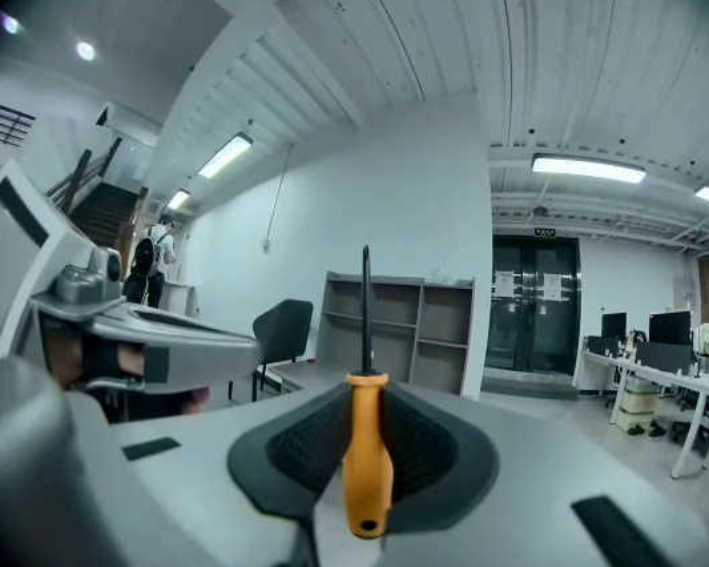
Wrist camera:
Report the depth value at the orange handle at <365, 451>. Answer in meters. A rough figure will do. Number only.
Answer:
0.10
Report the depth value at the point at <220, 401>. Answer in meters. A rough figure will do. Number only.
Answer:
1.23
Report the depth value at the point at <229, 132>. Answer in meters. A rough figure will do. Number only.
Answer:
1.89
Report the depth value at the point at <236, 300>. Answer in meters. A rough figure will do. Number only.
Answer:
2.17
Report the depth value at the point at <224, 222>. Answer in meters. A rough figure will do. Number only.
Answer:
2.73
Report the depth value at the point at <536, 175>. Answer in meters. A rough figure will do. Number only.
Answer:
1.62
